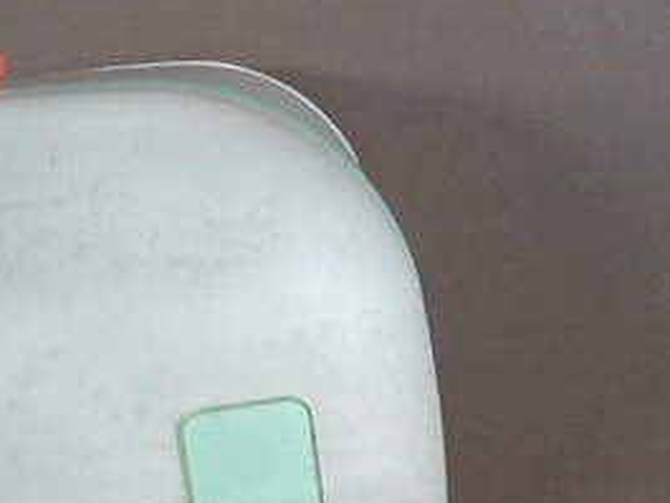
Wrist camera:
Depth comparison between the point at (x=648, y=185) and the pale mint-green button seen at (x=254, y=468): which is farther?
The point at (x=648, y=185)
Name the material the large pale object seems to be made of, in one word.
Plastic
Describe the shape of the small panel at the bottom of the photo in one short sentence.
It looks like a rectangle with rounded corners, cut off by the bottom of the photo.
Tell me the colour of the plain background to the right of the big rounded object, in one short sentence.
The background is a dull greyish brown.
